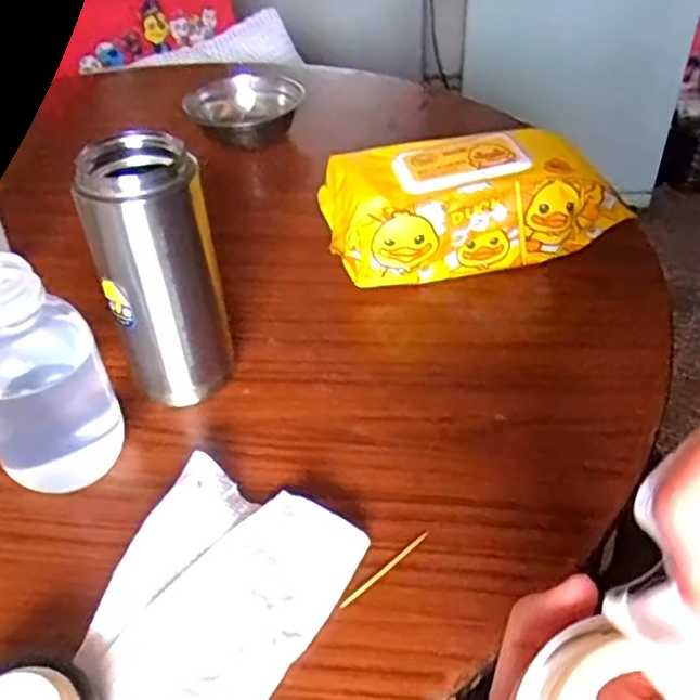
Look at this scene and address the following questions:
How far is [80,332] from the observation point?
0.377m

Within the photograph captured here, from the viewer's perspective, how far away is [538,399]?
1.442ft

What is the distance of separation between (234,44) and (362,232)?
72.3cm

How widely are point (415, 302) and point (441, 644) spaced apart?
0.848 ft

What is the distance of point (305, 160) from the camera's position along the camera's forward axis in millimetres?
716

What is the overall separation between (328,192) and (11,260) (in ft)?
0.897

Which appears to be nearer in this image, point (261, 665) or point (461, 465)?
point (261, 665)

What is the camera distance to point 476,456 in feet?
1.336

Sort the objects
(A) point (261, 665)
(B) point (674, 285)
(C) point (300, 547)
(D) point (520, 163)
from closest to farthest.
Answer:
(A) point (261, 665)
(C) point (300, 547)
(D) point (520, 163)
(B) point (674, 285)

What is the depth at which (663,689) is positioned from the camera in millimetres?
163

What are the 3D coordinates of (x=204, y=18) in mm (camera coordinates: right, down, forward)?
(-236, -537, 1147)

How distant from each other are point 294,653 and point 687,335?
58.37 inches

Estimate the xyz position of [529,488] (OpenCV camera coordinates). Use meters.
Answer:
(0.098, 0.076, 0.388)

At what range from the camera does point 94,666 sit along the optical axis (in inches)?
12.39

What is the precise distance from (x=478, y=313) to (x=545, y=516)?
17.9 cm

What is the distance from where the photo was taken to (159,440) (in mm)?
428

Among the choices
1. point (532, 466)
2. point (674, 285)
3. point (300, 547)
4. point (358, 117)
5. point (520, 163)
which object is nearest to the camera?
point (300, 547)

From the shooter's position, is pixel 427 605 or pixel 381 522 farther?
pixel 381 522

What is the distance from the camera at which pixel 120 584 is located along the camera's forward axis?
1.121 feet

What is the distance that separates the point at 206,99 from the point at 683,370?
1205 mm

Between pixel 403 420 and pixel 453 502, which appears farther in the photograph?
pixel 403 420

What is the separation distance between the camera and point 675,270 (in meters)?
1.732

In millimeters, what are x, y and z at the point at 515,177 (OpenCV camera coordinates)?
(116, -121, 495)
